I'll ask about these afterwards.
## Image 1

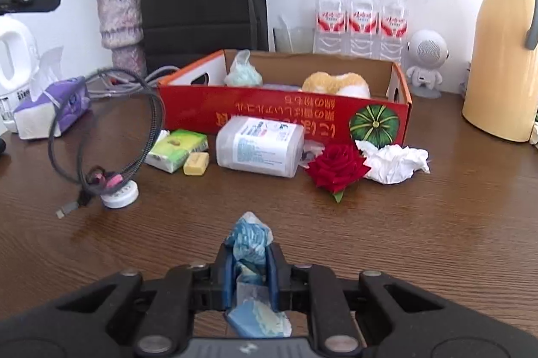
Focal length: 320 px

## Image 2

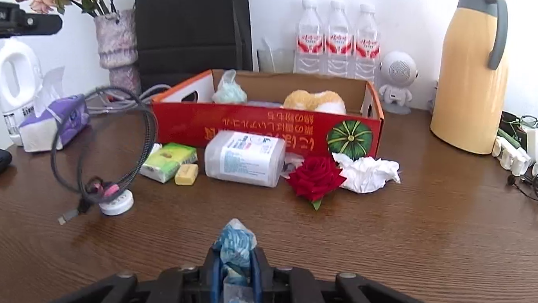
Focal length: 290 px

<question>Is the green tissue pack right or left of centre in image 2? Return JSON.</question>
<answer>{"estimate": "left"}</answer>
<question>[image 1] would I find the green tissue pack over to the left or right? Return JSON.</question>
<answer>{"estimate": "left"}</answer>
